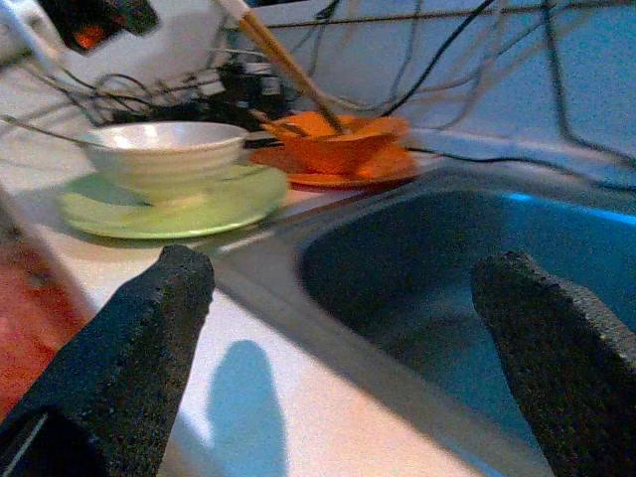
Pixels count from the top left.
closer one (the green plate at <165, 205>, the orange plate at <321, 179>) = green plate
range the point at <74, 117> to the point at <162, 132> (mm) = 458
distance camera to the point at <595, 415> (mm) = 64
